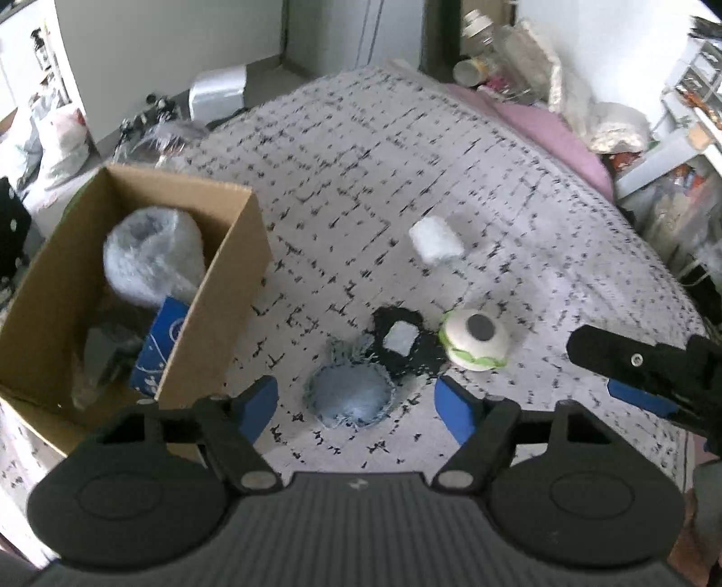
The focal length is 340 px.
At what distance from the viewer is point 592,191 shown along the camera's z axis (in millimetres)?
404

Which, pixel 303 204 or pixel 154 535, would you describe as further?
pixel 303 204

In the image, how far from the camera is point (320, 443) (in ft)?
0.742

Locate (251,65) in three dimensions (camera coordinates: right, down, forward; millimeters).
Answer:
(-463, -1032, 1153)

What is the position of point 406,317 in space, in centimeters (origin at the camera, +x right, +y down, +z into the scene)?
(3.9, 1.2, 26.2)

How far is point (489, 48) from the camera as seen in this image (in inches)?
19.87

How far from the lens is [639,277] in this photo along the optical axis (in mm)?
342

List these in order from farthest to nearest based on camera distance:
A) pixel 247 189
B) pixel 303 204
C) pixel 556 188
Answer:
pixel 556 188
pixel 303 204
pixel 247 189

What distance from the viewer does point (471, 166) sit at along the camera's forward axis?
37.7 cm

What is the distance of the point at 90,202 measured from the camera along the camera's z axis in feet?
0.658

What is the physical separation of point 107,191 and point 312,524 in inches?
11.70

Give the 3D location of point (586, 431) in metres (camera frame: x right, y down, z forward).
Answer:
(0.065, 0.037, 0.074)

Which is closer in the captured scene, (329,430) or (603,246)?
(329,430)

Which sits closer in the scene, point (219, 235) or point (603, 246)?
point (219, 235)

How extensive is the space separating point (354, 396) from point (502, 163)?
35.1cm

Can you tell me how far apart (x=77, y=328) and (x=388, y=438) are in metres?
0.271

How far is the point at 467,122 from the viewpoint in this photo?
16.27 inches

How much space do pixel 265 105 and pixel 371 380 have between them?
37.3cm

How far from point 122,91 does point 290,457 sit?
1.289 m

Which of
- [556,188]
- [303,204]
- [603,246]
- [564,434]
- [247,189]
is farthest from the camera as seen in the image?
[556,188]

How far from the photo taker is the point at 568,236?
356 millimetres

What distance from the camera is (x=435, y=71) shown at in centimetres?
54.4

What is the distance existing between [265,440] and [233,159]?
0.954ft
